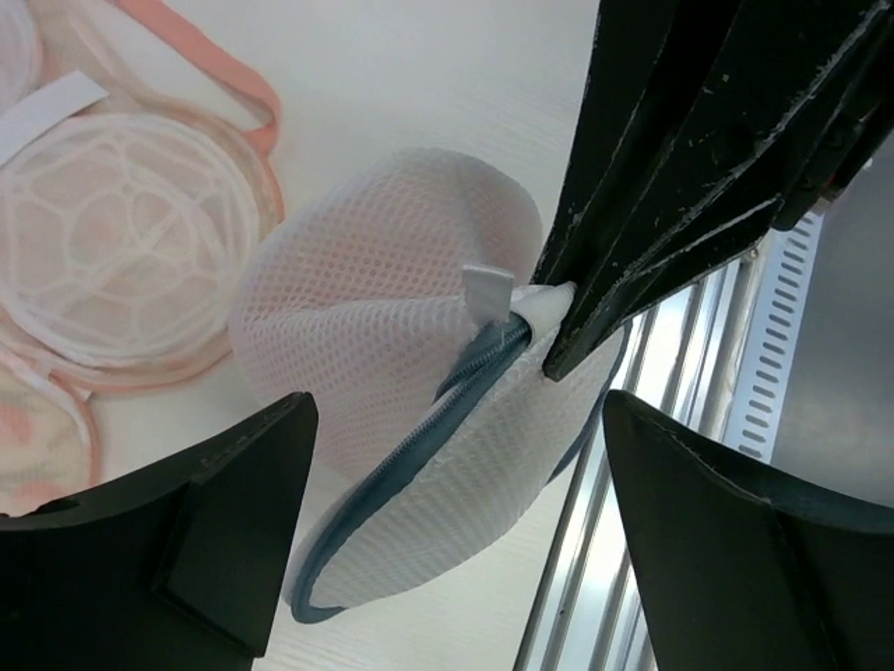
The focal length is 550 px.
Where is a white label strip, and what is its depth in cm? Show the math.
Location: (73, 91)
Edges: (31, 94), (52, 126)
Span in pixels = sqrt((52 - 31)^2 + (126 - 94)^2) = 38 px
True span: about 2.2 cm
Distance = focal length * true span / span in pixels = 550 * 2.2 / 38 = 31.8 cm
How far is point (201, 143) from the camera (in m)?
0.330
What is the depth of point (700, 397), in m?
0.375
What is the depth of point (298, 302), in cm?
19.8
